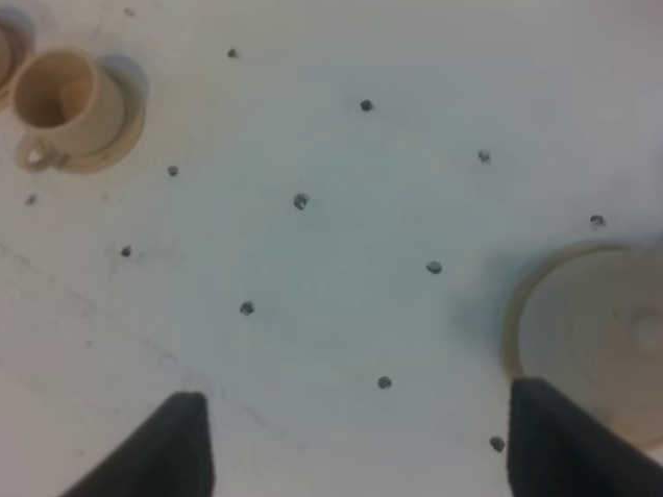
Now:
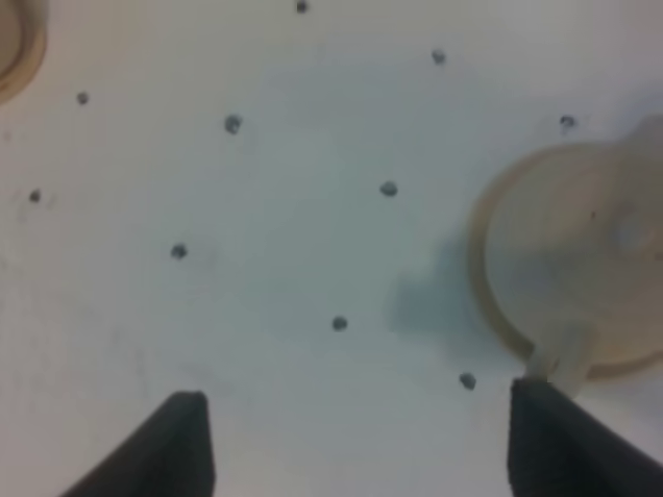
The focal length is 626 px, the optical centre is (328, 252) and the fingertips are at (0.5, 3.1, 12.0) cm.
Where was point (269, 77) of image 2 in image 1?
[334, 163]
